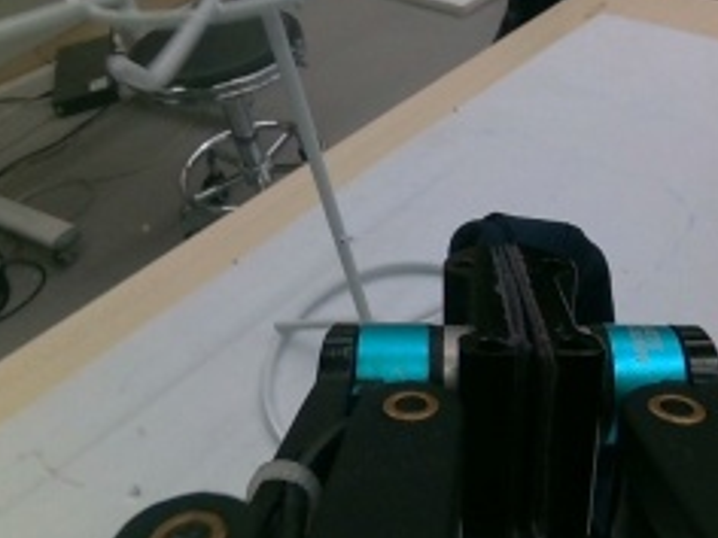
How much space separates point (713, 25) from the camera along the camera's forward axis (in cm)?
55.3

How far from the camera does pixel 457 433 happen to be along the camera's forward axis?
67 millimetres

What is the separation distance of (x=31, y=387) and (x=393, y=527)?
0.390 metres

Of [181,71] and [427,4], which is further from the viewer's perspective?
[427,4]

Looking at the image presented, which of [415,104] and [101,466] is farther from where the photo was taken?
[415,104]

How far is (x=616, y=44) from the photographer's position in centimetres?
52.1

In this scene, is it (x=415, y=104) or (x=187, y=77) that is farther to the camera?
(x=187, y=77)

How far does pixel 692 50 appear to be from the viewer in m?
0.492

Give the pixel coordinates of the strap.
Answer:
(564,241)

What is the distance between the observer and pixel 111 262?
59.28 inches

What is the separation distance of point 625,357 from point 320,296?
29.8 centimetres

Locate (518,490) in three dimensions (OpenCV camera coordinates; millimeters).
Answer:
(20, 28, 83)

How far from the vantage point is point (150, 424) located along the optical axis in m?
0.339

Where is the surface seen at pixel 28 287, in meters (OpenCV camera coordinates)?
(-0.694, 0.039, 1.490)

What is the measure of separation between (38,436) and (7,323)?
3.939 ft

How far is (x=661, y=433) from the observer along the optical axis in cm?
6.4

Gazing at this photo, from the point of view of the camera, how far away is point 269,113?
5.643 feet
